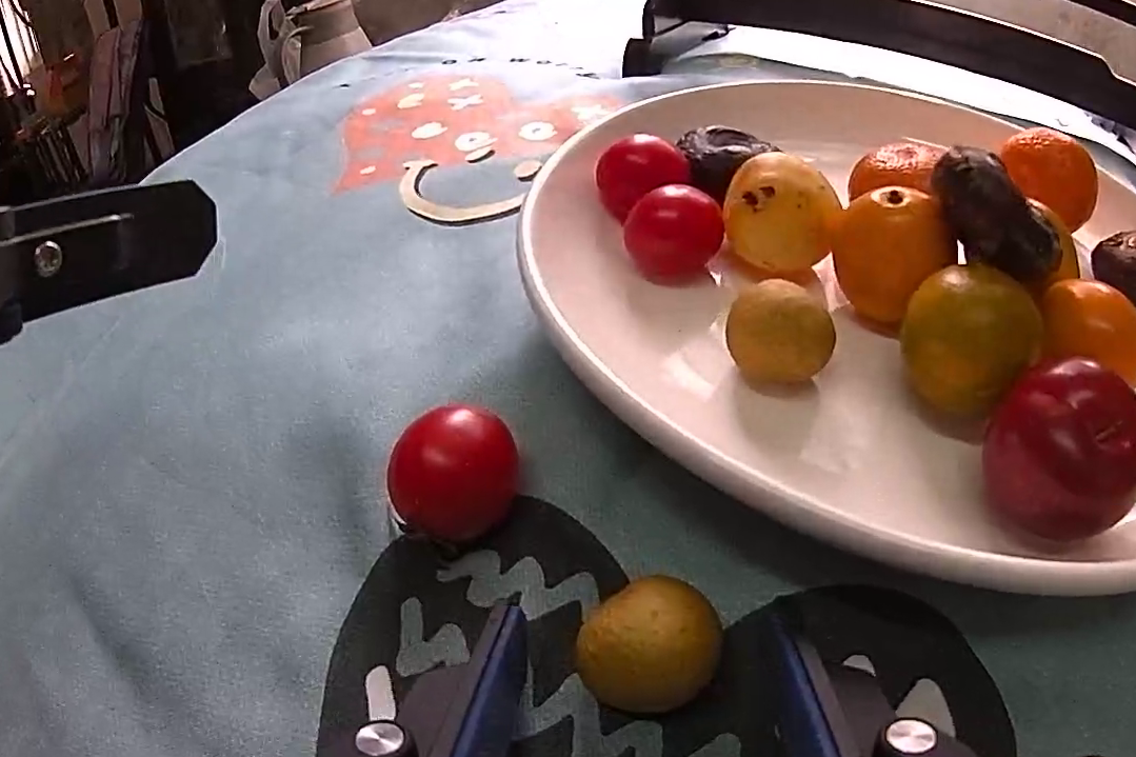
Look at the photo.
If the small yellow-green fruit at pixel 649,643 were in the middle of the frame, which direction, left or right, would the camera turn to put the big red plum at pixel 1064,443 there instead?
right
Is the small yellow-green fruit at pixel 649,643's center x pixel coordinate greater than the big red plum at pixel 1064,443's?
no
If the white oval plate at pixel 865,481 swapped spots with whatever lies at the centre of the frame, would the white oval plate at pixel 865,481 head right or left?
left
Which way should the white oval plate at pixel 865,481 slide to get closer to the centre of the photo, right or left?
left
